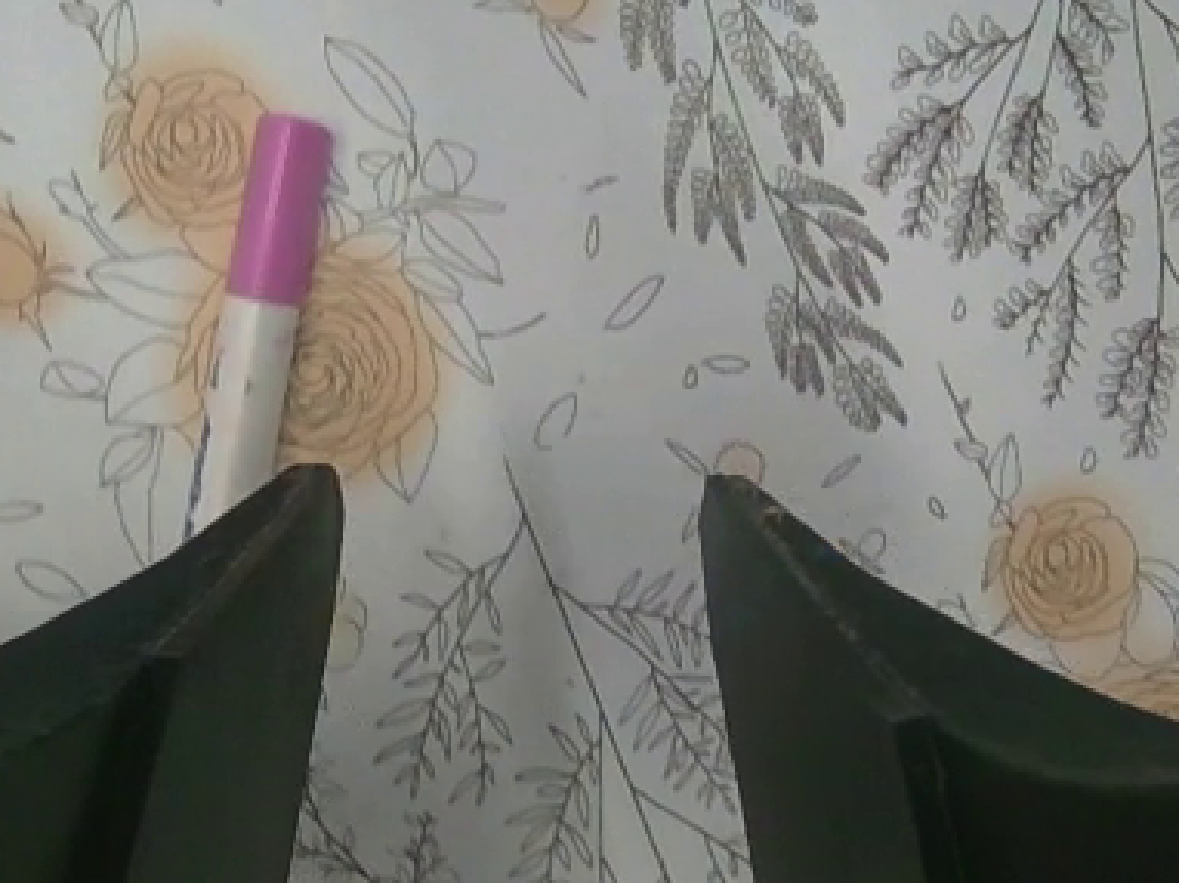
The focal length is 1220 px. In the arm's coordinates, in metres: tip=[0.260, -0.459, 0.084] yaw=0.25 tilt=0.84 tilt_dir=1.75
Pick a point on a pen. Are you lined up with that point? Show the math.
Pen: at (251, 325)
Going straight down, the gripper lands at: (493, 441)
Error right in the picture ≈ -0.039 m
Error up in the picture ≈ 0.020 m
Picture right, in the arm's axes = (cos(yaw), sin(yaw)) = (cos(0.25), sin(0.25)) = (0.969, 0.247)
Picture up, in the arm's axes = (-sin(yaw), cos(yaw)) = (-0.247, 0.969)
Move = error right · picture right + error up · picture up = -0.039 · (0.969, 0.247) + 0.020 · (-0.247, 0.969) = (-0.043, 0.010) m
Target = tip + move = (0.260, -0.459) + (-0.043, 0.010) = (0.217, -0.449) m
Length of the move = √((-0.043)² + 0.010²) = 0.044 m
Lined up (within 0.02 m)? 0.044 ≥ 0.02, so no
